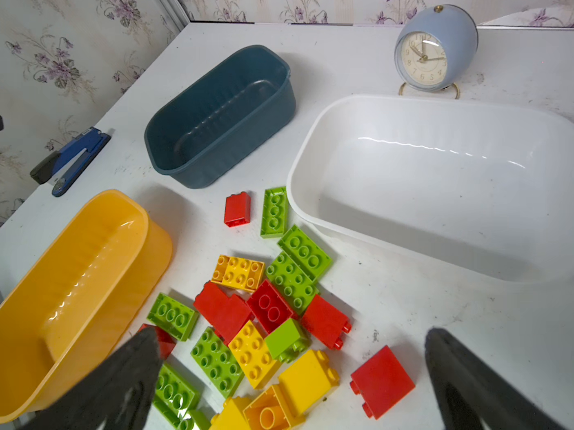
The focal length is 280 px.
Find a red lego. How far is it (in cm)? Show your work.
Location: (381, 382)
Opposite edges: (362, 397), (401, 366)
Size in the image = sqrt((401 - 362)**2 + (397 - 366)**2) = 50 px
Real size ~ 3.8 cm
Distance = focal length * real size / size in the image = 280 * 3.8 / 50 = 21.3 cm
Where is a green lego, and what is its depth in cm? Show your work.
Location: (217, 363)
Opposite edges: (200, 338), (237, 387)
Size in the image = sqrt((237 - 200)**2 + (387 - 338)**2) = 61 px
Real size ~ 6.4 cm
Distance = focal length * real size / size in the image = 280 * 6.4 / 61 = 29.4 cm
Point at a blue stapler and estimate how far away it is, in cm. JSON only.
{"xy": [92, 140], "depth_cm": 59.3}
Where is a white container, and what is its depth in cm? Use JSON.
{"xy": [465, 182], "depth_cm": 29.7}
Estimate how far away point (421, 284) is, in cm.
26.6
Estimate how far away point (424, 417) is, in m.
0.219
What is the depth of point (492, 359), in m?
0.222
